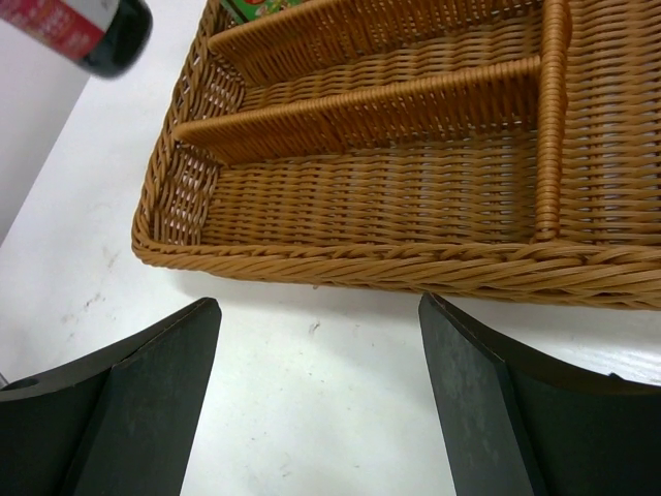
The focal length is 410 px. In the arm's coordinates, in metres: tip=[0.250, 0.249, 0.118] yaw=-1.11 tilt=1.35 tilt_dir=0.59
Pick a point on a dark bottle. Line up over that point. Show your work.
Dark bottle: pixel (101, 35)
Going straight down, the gripper lands at: (412, 350)
Gap right in the picture ~ -0.130 m
Gap up in the picture ~ 0.183 m
Picture right, in the arm's axes = (cos(yaw), sin(yaw)) = (cos(-1.11), sin(-1.11)) = (0.445, -0.896)
Picture up, in the arm's axes = (-sin(yaw), cos(yaw)) = (0.896, 0.445)
Move = gap right * picture right + gap up * picture up = -0.130 * (0.445, -0.896) + 0.183 * (0.896, 0.445) = (0.106, 0.198) m
Goal = tip + move = (0.250, 0.249) + (0.106, 0.198) = (0.356, 0.447) m
Distance to move = sqrt(0.106**2 + 0.198**2) = 0.225 m
Lined up before moving (within 0.02 m)? 0.225 >= 0.02, so no
